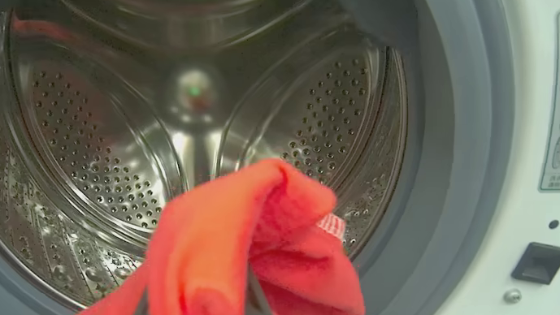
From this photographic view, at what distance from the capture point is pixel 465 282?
224mm

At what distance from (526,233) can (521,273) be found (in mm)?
23

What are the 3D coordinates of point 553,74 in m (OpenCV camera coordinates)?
(0.114, -0.035, 0.191)

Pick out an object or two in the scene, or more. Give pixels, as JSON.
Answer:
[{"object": "steel drum", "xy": [184, 66]}]

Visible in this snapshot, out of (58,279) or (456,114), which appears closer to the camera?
(456,114)

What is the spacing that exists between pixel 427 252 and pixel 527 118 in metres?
0.075

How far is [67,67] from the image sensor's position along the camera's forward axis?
42.1 cm

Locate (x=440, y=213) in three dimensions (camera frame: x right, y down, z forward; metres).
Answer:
(0.075, 0.028, 0.206)

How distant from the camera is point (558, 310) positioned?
23.0 cm

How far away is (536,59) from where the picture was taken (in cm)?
18.8

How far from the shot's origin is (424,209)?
0.217 metres

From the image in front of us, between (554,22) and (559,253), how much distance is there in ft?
0.373

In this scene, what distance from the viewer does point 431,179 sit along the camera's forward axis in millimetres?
211

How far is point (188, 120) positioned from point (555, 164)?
0.378 m

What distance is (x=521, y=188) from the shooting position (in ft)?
0.682

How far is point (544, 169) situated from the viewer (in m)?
0.206
